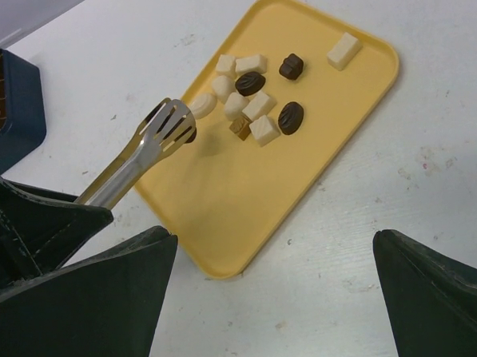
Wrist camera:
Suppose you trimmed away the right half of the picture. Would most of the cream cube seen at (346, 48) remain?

no

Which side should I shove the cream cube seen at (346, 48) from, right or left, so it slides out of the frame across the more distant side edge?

right

